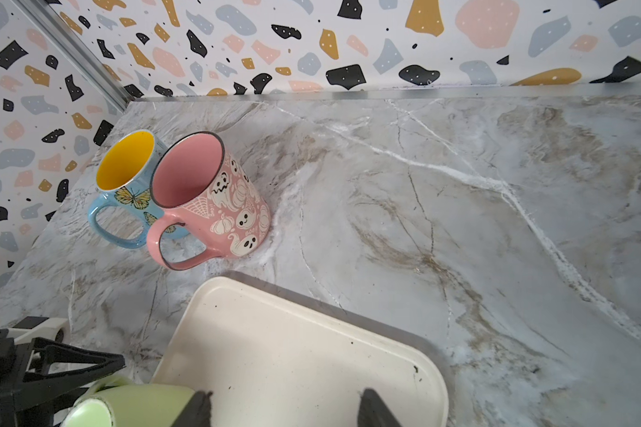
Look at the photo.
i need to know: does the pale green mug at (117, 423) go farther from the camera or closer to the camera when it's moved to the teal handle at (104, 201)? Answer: farther
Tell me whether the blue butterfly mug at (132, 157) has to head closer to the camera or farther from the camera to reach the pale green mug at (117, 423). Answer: closer
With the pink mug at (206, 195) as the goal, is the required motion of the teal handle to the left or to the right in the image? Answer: right
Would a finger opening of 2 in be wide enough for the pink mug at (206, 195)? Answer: no
